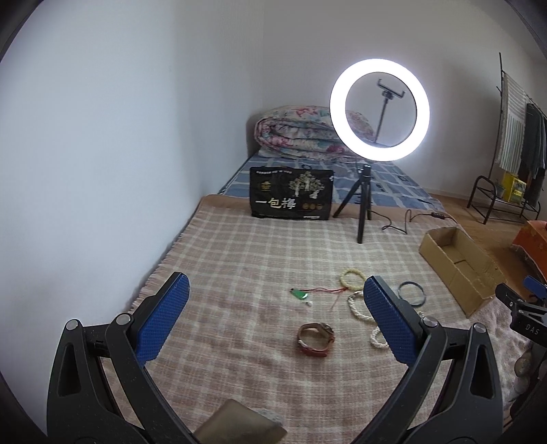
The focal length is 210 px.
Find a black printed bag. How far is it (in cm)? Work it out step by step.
Location: (280, 191)
Endpoints: (249, 191), (332, 195)
Apparent size = sqrt((332 - 249)^2 + (195 - 191)^2) = 83 px
True size: about 23.3 cm
Depth = focal length * true size / apparent size = 210 * 23.3 / 83 = 59.0 cm
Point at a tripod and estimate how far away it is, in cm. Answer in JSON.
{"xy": [363, 182], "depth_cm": 51.9}
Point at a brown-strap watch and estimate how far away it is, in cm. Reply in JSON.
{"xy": [325, 330], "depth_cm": 29.2}
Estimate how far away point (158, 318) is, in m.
0.073
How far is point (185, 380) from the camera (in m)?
0.218
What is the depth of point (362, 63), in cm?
33.9
